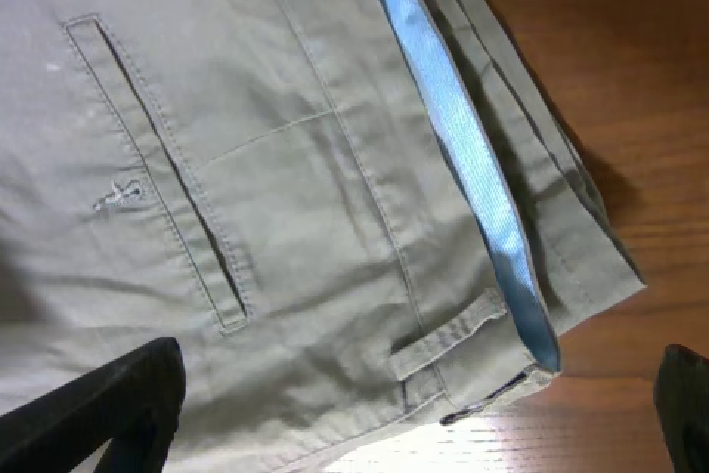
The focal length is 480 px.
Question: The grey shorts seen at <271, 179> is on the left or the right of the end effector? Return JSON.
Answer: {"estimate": "left"}

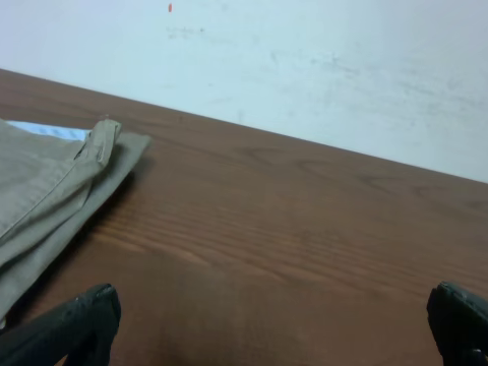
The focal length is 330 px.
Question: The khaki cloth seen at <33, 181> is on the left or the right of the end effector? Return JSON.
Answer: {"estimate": "left"}

